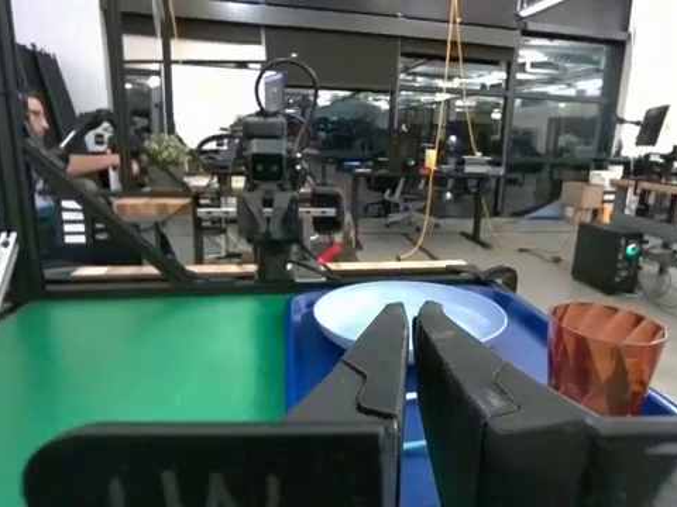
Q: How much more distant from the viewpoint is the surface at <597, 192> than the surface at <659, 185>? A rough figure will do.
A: 1.8 metres
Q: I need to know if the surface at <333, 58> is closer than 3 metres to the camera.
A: No
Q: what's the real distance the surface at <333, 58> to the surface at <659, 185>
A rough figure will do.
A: 3.0 metres
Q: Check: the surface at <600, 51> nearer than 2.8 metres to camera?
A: No
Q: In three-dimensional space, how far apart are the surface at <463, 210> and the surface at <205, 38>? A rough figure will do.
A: 3.0 metres
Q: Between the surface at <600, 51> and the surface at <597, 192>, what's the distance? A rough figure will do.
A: 1.6 metres
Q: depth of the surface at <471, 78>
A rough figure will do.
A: 4.7 metres
